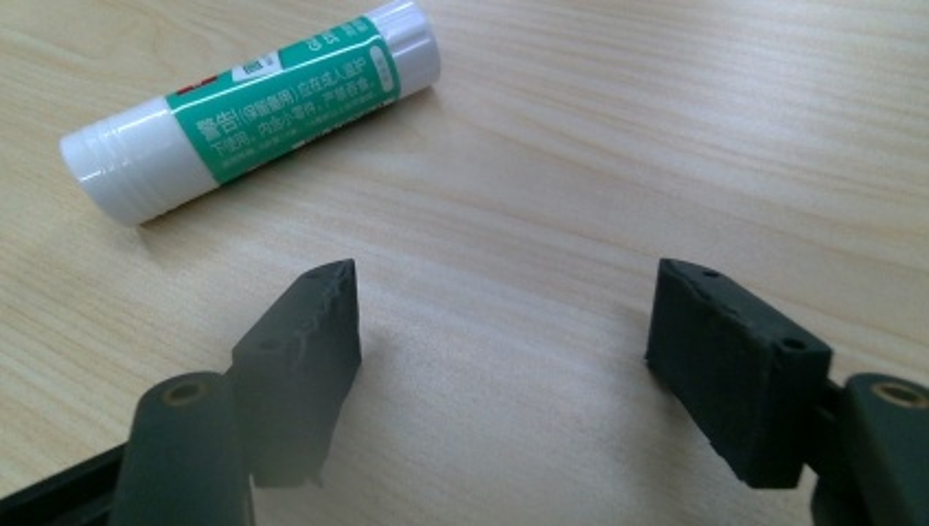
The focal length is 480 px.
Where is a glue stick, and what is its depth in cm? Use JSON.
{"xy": [150, 158], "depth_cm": 11.5}
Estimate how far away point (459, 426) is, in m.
0.103
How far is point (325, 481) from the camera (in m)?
0.098
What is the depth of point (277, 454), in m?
0.065
